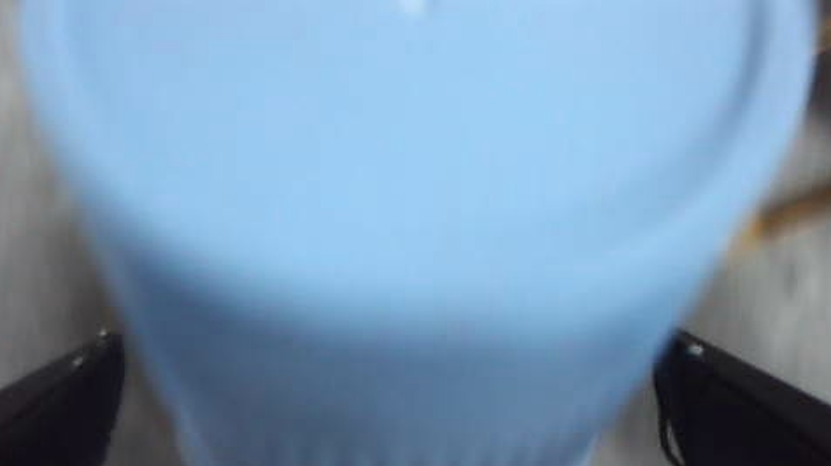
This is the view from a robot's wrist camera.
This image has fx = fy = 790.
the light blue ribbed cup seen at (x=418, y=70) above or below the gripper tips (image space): above
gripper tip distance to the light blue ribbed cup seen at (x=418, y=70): 0.080 m
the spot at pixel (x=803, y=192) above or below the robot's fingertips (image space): above
